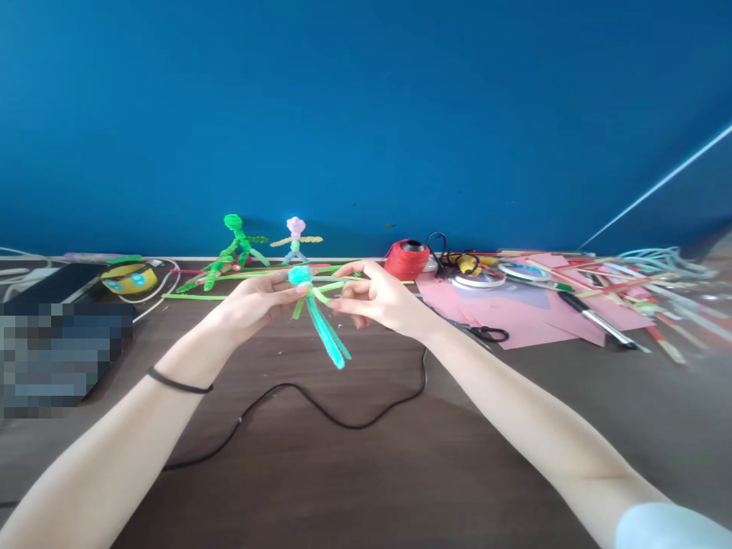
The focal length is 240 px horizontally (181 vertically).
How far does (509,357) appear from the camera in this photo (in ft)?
1.30

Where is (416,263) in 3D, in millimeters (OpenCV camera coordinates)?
(85, -26, 451)

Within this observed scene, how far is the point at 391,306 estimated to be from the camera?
0.23 metres

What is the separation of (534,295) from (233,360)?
1.747ft

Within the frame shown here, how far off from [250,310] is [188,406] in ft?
0.39

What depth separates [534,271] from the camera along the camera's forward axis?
570mm

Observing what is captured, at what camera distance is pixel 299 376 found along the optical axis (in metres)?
0.29

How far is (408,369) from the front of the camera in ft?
1.09

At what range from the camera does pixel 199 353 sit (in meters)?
0.18

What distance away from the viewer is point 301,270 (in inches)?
10.10

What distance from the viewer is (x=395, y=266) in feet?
1.53

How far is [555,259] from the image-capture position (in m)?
0.60

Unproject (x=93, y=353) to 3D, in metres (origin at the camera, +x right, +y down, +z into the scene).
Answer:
(-0.345, 0.134, 0.256)

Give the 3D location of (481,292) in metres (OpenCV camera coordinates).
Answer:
(0.210, 0.045, 0.493)

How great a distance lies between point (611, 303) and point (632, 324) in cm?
5.2
